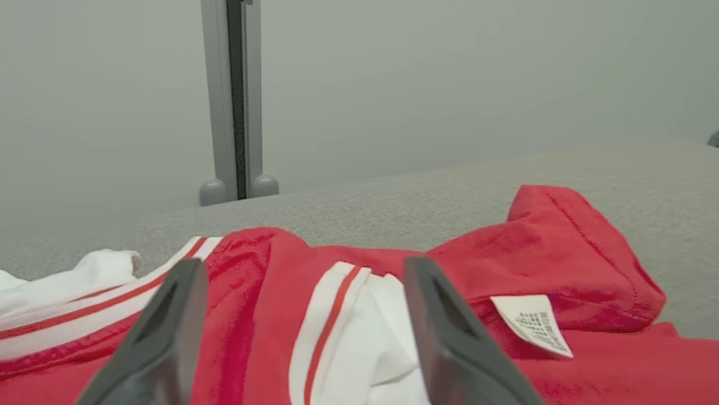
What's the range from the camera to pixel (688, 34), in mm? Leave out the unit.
962

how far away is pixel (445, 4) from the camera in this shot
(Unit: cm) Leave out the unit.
72.5

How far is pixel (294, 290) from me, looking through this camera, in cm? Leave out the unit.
20.5

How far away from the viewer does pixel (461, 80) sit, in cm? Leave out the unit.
79.5

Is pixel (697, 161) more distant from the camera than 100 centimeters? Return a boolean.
False

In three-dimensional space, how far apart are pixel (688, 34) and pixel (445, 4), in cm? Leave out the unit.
53.6

